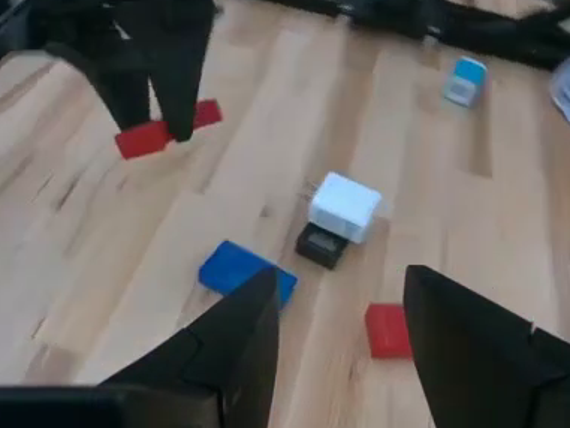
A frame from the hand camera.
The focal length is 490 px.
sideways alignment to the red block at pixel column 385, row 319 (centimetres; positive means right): +4.5
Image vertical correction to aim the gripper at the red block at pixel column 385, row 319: down
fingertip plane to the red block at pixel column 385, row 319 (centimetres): 18.8
